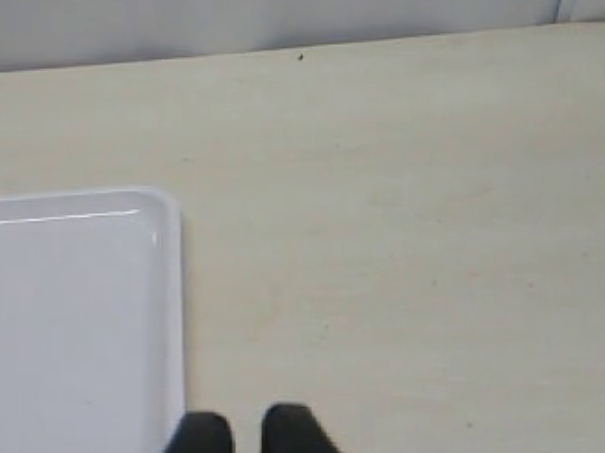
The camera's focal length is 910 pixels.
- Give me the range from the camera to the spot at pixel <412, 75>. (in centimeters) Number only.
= 70.0
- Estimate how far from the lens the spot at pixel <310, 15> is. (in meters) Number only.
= 0.746
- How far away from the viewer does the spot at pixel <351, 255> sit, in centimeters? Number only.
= 49.4
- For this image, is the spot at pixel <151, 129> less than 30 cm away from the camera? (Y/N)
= N
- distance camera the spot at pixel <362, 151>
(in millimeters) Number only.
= 596
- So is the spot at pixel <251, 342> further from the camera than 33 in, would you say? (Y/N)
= N
